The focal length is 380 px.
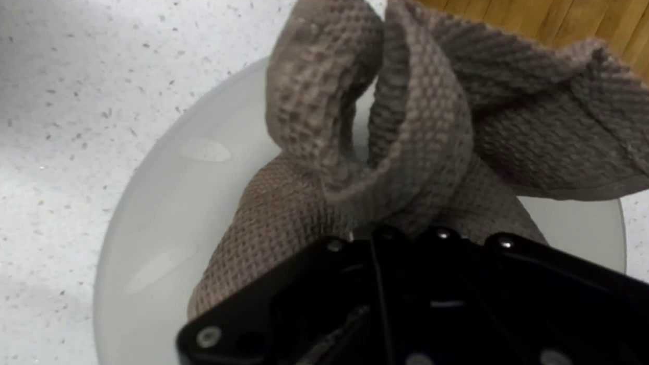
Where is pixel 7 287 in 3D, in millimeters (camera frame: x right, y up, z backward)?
(-168, -56, -203)

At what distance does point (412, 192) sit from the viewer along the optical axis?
12.8 centimetres

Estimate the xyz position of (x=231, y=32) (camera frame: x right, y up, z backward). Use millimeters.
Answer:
(-47, 76, -193)

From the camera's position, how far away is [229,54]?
195mm

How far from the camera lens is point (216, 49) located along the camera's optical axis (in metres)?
0.194

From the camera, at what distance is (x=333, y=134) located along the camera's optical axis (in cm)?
11.7

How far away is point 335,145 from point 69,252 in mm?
171

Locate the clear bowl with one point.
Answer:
(154, 218)

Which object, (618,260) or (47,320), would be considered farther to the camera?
(47,320)

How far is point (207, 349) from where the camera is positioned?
0.081 meters

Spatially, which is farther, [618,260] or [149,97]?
[149,97]

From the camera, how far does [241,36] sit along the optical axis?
0.194 metres

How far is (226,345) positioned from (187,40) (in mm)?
159

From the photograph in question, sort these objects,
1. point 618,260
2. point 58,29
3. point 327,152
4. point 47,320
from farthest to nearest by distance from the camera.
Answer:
1. point 47,320
2. point 58,29
3. point 618,260
4. point 327,152

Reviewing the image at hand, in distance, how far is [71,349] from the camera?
0.707ft

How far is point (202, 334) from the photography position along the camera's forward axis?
8.5 cm

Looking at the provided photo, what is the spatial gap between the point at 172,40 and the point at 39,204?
0.358 feet

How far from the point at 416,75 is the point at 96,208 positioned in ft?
0.585
